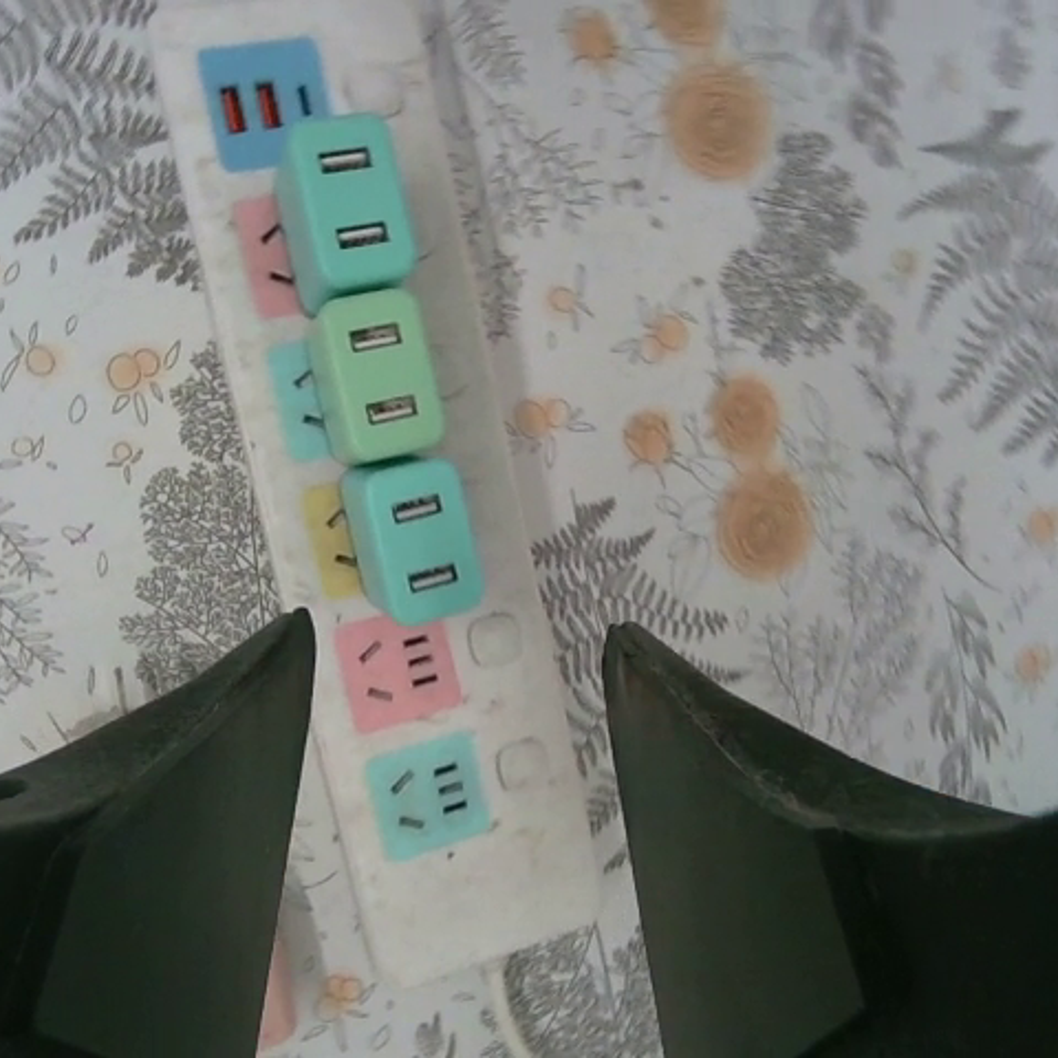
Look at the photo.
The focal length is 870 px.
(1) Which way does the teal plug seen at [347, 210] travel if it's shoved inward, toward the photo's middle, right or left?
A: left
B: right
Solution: B
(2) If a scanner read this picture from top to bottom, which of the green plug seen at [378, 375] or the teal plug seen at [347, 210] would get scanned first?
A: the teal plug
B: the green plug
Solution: A
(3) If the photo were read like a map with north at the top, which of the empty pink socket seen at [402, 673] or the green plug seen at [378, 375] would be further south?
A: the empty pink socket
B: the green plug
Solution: A
